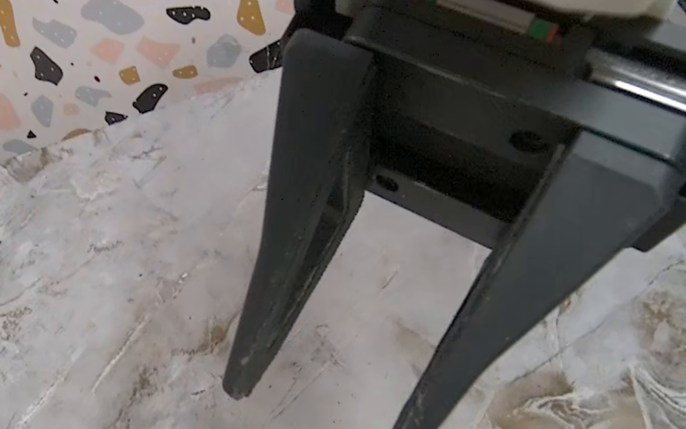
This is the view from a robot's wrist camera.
how much behind point (369, 65) is point (486, 225)
(Unit: centimetres) Reply in plain English.
The depth of point (486, 225) minus the depth of point (369, 65) comes out to 4.2 centimeters.

Is point (128, 426) farther from the camera than point (295, 203), or is it the other way around? Reply in plain English.
As for point (128, 426) and point (295, 203), the farther away is point (128, 426).

Estimate the distance between the camera and point (373, 136). (Unit: centimetres) Reply in plain English.
The camera's distance to point (373, 136) comes out to 17.5 centimeters.

Please report the distance between the lens and point (378, 350). (Unit: centimetres) Reply in plain English.
In camera coordinates, point (378, 350) has a depth of 37.1 centimeters.

What's the distance to point (526, 50) from the camera position, in centimetres? Reply in plain English.
The depth of point (526, 50) is 13.9 centimeters.

